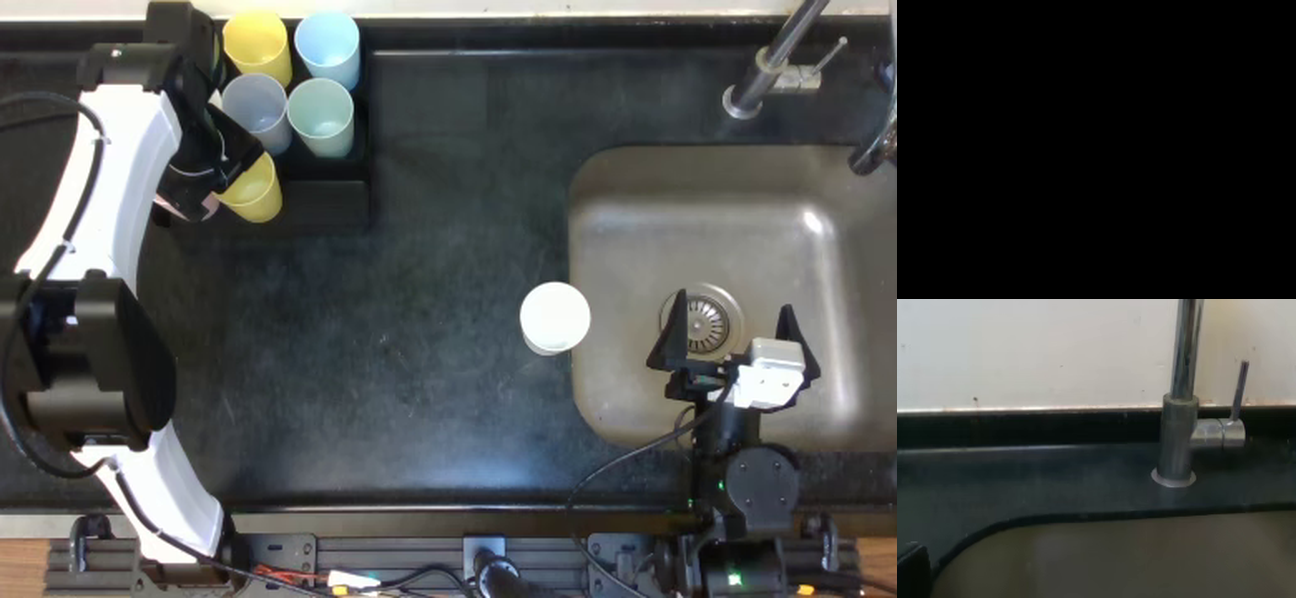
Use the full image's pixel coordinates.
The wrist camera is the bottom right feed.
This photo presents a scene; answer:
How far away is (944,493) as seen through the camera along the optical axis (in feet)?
1.404

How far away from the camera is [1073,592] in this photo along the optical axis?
1.334ft

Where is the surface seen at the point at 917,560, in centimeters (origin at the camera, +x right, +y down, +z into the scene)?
(-4.2, 2.6, 9.8)

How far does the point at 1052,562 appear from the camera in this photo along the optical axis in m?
0.393

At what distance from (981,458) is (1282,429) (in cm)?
37.8

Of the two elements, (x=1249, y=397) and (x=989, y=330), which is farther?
(x=1249, y=397)

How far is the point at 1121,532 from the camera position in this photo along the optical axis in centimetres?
38.7

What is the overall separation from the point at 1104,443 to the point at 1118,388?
0.071 metres

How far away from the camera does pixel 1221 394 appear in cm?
50.8

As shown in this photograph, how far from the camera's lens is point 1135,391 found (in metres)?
0.501

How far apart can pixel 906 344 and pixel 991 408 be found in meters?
0.116

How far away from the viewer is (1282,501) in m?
0.396

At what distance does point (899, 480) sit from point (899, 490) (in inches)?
0.80

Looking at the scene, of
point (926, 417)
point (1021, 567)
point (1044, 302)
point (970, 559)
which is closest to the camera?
point (970, 559)

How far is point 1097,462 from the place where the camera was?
470 millimetres

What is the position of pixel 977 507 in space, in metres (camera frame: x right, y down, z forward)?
(-0.115, 0.057, 0.404)

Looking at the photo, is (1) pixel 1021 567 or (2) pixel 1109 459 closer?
(1) pixel 1021 567
